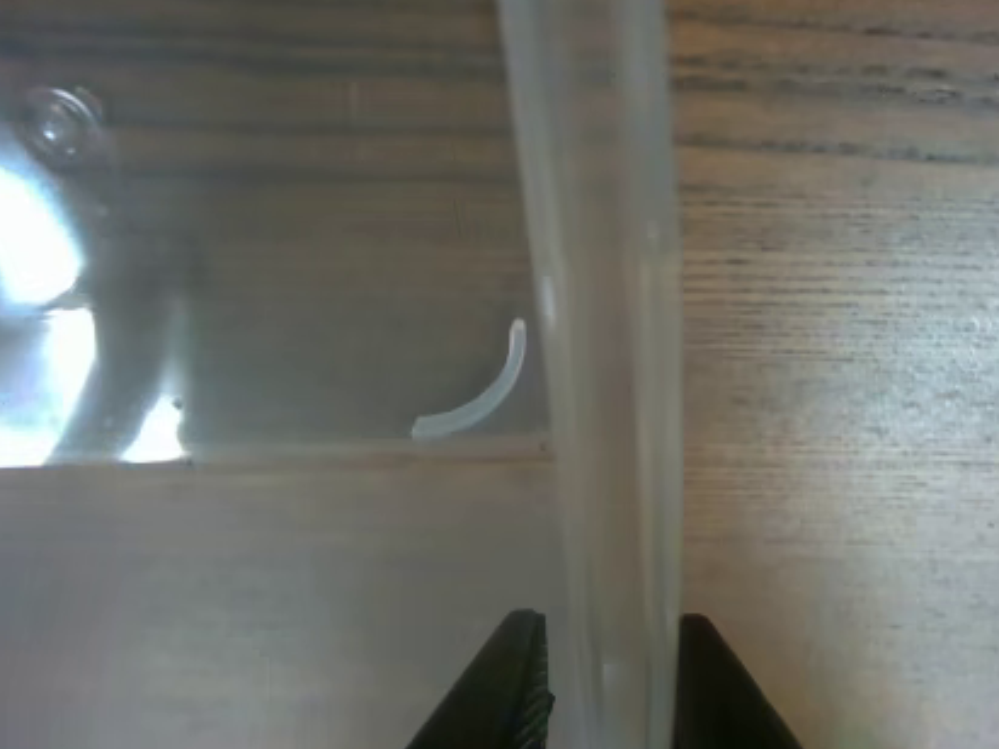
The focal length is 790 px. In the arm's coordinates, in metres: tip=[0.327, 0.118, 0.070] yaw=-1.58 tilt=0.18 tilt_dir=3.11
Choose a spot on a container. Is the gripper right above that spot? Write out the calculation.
Container: pixel (258, 243)
Going straight down, the gripper lands at: (603, 303)
Gap right in the picture ≈ -0.068 m
Gap up in the picture ≈ 0.013 m
Picture right, in the arm's axes = (cos(yaw), sin(yaw)) = (cos(-1.58), sin(-1.58)) = (-0.009, -1.000)
Picture up, in the arm's axes = (-sin(yaw), cos(yaw)) = (1.000, -0.009)
Move = gap right × picture right + gap up × picture up = -0.068 × (-0.009, -1.000) + 0.013 × (1.000, -0.009) = (0.014, 0.068) m
New position = tip + move = (0.327, 0.118) + (0.014, 0.068) = (0.341, 0.186) m
Length of the move = √(0.014² + 0.068²) = 0.069 m
Lined up (within 0.02 m)? 0.069 ≥ 0.02, so no
